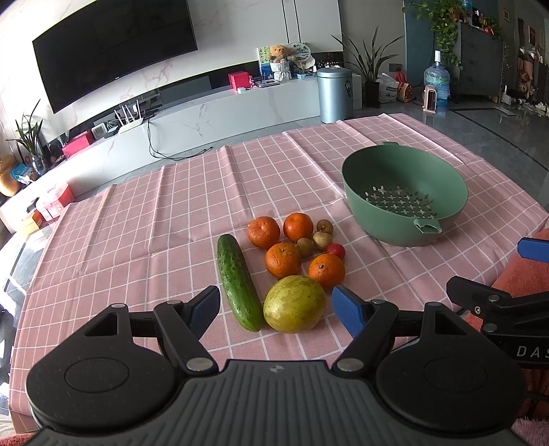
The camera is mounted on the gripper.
- Which of the two, the yellow-green mango at [294, 304] or the cucumber at [238, 281], is further from the camera?
= cucumber
- Camera distance of the pink checked tablecloth at [137, 223] in m?
= 0.46
- Which one is closer to the lens, the empty green colander at [405, 196] or the low white TV cabinet at [206, 117], in this image?
= empty green colander
- I need to know if the grey bin at [335, 94] is closer than 0.8 m to the camera.
= no
- Tell me which of the spot at pixel [268, 431] and the small red tomato at [336, 251] is more distant from the lens.
= small red tomato at [336, 251]
- What is the distance between the small red tomato at [336, 251] and the low white TV cabinet at [206, 117], measured point to point in m?
= 1.58
- depth from camera for the spot at pixel [407, 68]
I need it in m.
= 1.94
